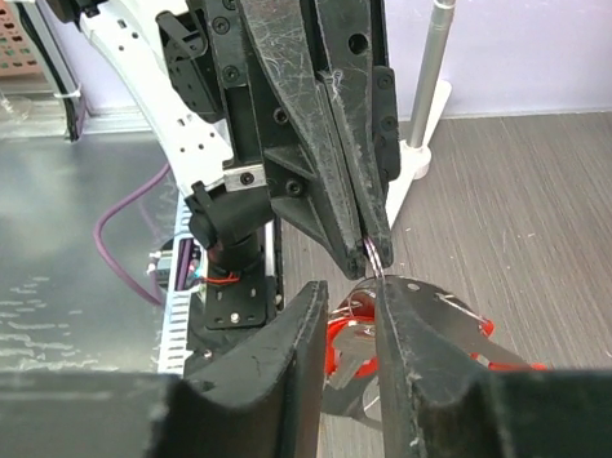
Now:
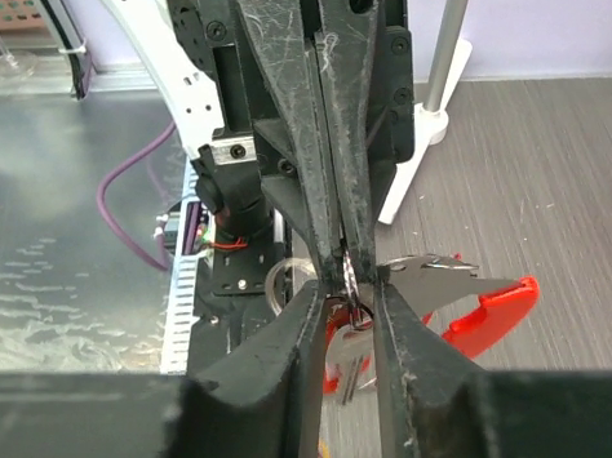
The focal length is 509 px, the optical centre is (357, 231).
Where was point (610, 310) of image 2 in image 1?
[592, 334]
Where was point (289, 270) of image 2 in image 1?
[280, 301]
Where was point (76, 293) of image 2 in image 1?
[69, 330]
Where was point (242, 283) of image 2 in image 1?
[234, 316]
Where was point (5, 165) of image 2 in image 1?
out of view
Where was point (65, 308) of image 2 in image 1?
[58, 346]
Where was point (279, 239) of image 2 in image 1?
[270, 273]
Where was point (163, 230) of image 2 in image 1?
[156, 266]
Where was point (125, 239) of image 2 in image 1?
[119, 276]
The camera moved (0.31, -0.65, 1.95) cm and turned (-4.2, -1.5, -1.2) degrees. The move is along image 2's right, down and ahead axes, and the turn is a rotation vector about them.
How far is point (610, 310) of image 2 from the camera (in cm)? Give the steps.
Same point in image 1: (592, 334)
Lens distortion: small
With the camera's turn undone = (592, 334) rotated by (4.2, 1.5, 1.2) degrees = (603, 302)
Shift in y = 302 - 310 = -8 px, too small to triangulate
Depth ≈ 57.5 cm
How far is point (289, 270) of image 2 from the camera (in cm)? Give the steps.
Same point in image 1: (280, 301)
Lens distortion: small
With the camera's turn undone = (280, 301) rotated by (4.2, 1.5, 1.2) degrees = (293, 262)
Shift in y = 262 - 270 = -8 px, too small to triangulate
Depth ≈ 59.1 cm
